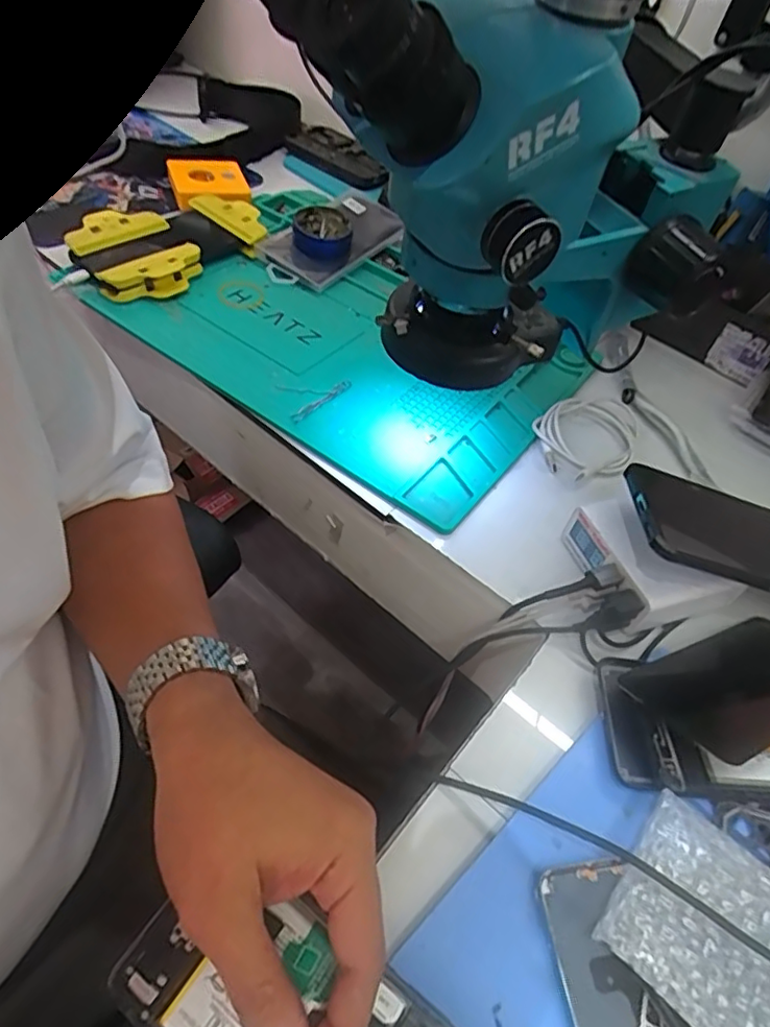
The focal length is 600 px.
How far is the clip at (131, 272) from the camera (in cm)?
57.8
